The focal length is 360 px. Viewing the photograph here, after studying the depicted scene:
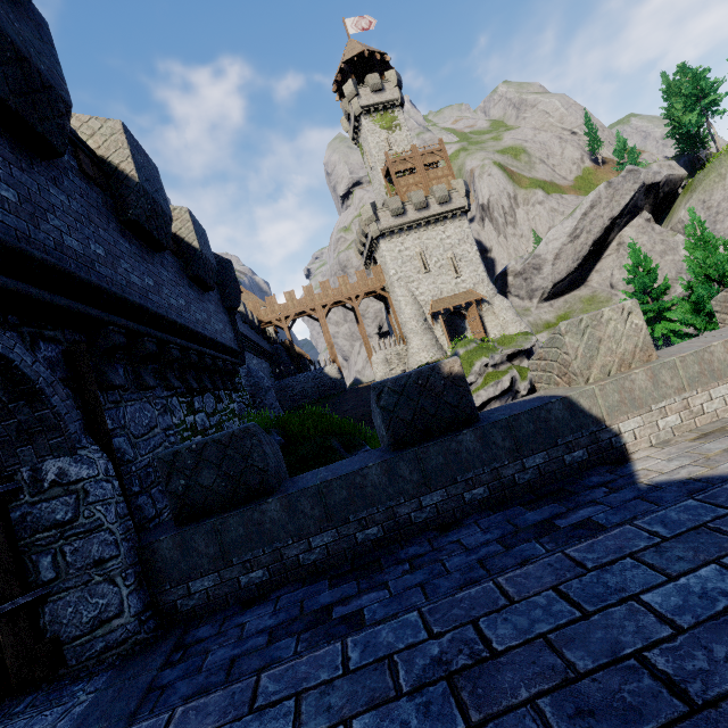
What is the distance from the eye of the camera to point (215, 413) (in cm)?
956

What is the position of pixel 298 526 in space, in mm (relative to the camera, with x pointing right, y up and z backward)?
(-824, -2042, -4586)

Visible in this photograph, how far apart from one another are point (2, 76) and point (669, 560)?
21.3 feet

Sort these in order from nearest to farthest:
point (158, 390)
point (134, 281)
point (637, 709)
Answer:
point (637, 709) → point (134, 281) → point (158, 390)

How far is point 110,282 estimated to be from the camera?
17.2ft

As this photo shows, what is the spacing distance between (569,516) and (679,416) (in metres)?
2.73

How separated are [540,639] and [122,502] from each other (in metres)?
4.78

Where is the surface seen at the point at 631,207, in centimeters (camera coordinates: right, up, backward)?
(2845, 1661, -3866)

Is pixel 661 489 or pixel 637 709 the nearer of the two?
pixel 637 709

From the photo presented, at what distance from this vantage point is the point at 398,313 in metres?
39.3

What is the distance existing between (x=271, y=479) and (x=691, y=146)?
76.9 meters

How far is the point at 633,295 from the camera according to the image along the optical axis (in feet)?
109

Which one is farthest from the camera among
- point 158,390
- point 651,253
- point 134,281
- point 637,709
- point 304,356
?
point 304,356

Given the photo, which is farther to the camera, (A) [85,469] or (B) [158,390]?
(B) [158,390]

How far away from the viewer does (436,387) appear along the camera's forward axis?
5.18m

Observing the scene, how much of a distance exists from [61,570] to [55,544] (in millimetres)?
295

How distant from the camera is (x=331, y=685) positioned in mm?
1414

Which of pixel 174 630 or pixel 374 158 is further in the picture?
pixel 374 158

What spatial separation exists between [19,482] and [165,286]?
176 inches

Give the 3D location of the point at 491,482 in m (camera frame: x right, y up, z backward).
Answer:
(1.72, -1.59, -4.88)

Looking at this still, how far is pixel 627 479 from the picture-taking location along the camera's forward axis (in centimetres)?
443

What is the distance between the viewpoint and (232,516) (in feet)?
14.8

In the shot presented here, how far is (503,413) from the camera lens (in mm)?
5227
